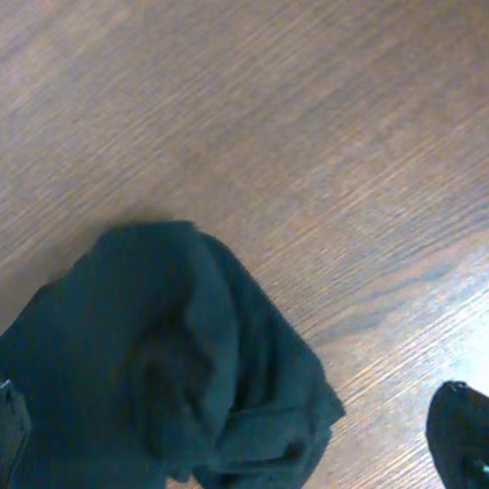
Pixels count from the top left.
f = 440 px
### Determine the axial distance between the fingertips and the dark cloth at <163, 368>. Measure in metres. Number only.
0.106

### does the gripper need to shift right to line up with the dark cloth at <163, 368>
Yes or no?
no

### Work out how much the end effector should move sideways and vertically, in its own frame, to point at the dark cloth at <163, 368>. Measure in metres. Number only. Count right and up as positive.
[-0.032, -0.081]

